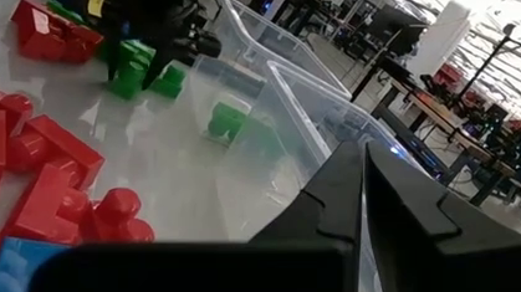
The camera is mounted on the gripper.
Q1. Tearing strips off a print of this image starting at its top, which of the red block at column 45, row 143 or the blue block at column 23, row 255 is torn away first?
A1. The red block.

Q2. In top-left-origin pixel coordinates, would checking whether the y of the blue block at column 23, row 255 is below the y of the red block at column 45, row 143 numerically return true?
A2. No.

